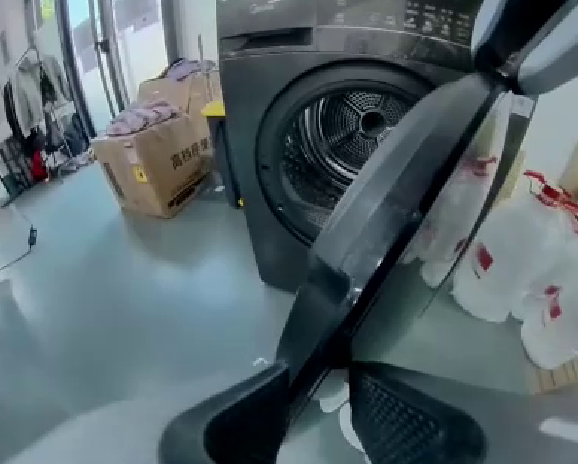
What is the distance between the camera and the cardboard box seen at [149, 160]? Answer in meters.
1.021
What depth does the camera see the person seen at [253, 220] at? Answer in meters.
not found
